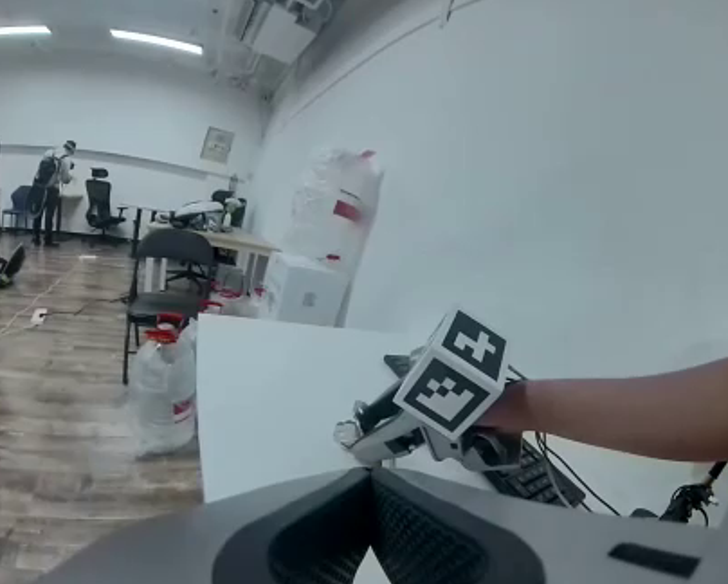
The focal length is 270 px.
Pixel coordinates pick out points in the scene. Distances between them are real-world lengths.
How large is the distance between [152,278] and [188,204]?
0.751m

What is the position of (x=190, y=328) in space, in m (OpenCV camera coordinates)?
(-0.809, 0.151, 1.134)

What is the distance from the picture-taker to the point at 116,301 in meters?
2.079

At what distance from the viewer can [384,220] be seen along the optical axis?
108.1 centimetres

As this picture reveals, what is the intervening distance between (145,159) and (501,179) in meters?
5.549

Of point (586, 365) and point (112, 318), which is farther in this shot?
point (112, 318)

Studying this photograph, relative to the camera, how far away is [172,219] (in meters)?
1.936

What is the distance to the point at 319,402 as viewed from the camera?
1.236 ft

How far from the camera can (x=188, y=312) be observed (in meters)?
1.334

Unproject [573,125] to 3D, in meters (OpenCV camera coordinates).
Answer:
(0.490, -0.417, 0.517)

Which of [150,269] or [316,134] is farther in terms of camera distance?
[316,134]

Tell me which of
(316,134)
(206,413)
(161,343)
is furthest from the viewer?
(316,134)

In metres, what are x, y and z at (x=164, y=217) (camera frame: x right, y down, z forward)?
(-1.630, -0.668, 1.971)

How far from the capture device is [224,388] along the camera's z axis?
13.20 inches

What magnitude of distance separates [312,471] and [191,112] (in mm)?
5753

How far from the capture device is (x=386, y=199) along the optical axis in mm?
1096

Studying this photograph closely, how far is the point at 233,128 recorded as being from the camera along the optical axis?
4383 mm

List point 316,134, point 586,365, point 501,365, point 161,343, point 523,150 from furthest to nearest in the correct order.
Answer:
point 316,134 → point 161,343 → point 523,150 → point 586,365 → point 501,365

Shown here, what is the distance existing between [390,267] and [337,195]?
0.363m

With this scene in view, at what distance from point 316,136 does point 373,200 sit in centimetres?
125.7

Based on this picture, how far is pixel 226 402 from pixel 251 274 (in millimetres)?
2666

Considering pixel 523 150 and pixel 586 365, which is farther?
pixel 523 150

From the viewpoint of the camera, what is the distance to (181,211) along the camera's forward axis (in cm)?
205.9
